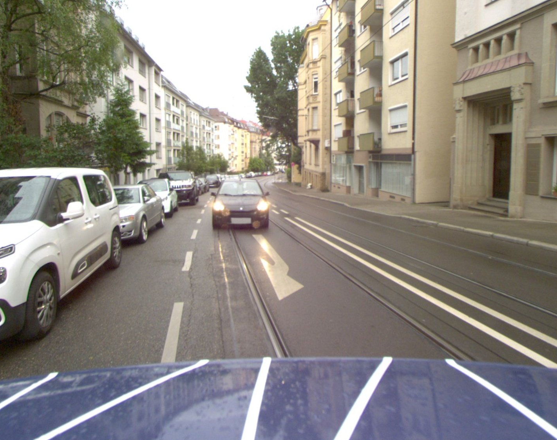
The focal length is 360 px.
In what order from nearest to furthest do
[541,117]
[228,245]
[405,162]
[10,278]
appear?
[10,278], [228,245], [541,117], [405,162]

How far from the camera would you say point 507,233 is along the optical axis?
9257 mm

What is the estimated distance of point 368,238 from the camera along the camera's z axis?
31.1 ft

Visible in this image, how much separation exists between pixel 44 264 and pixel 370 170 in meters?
21.3

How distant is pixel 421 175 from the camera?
17.2m

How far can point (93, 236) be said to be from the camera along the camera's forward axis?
17.1ft

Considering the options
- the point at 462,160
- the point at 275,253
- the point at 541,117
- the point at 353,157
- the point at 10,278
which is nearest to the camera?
the point at 10,278

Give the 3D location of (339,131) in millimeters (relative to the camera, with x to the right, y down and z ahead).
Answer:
(5033, -7381, 29191)

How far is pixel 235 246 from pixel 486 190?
33.7 feet

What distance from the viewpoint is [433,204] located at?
1753 centimetres

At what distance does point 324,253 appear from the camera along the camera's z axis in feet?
25.1

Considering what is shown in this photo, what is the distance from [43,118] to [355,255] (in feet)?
51.9

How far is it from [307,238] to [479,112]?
8.84 metres

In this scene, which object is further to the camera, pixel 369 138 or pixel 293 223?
pixel 369 138

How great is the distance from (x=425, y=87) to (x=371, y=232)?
32.0ft

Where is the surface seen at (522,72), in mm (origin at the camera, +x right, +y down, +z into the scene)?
(7311, -4431, 10490)

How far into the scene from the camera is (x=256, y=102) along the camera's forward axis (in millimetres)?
48913

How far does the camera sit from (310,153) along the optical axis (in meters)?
42.3

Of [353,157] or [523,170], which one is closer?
[523,170]

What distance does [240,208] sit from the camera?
9975 mm

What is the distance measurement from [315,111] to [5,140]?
27940 mm

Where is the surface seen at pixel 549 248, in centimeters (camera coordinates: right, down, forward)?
(557, 55, 763)
